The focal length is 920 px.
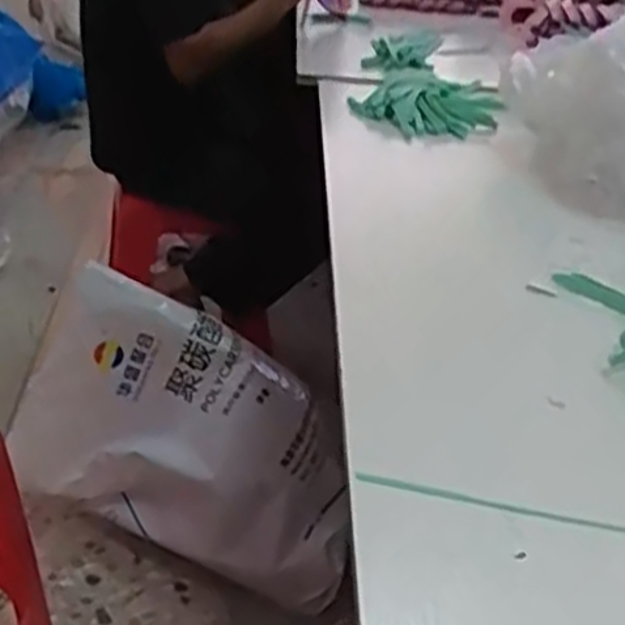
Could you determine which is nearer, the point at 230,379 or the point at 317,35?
the point at 230,379

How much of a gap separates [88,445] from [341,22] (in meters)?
1.029

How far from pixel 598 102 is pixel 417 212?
0.746ft

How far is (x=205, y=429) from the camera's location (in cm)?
153.1

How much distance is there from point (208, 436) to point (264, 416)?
0.345ft

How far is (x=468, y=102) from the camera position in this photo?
4.857ft

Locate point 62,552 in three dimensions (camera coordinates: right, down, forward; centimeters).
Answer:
(-44.6, 42.7, 159.5)

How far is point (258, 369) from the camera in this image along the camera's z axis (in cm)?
152.9

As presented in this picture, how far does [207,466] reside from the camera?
1511mm

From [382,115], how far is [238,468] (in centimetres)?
60.0

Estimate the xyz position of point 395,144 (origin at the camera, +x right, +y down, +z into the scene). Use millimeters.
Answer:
(116, -236, 1314)

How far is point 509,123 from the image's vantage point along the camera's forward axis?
1284mm

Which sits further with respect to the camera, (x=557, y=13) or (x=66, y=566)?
(x=557, y=13)

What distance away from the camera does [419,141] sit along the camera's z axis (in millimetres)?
1292

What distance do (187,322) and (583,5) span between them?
106.4 cm

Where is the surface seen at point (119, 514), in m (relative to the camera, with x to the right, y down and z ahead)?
(-0.334, 0.350, 1.557)

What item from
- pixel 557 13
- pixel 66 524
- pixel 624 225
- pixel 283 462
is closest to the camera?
pixel 624 225

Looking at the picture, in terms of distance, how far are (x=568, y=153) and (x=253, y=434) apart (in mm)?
685

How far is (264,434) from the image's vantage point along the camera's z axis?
1479 mm

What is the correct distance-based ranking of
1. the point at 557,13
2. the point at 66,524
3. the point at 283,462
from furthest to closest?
the point at 557,13 > the point at 66,524 > the point at 283,462

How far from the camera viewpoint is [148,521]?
1.520 meters

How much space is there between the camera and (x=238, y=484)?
4.855ft
